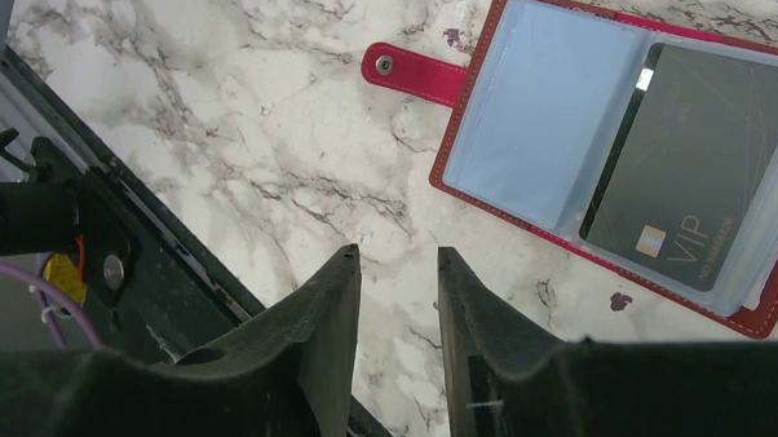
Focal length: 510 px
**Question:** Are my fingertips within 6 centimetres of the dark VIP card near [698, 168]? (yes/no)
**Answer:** No.

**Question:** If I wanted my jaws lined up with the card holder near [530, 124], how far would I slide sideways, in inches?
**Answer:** 2 inches to the right.

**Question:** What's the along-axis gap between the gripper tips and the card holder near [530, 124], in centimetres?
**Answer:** 9 centimetres.

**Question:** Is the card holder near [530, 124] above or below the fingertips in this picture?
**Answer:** Above.

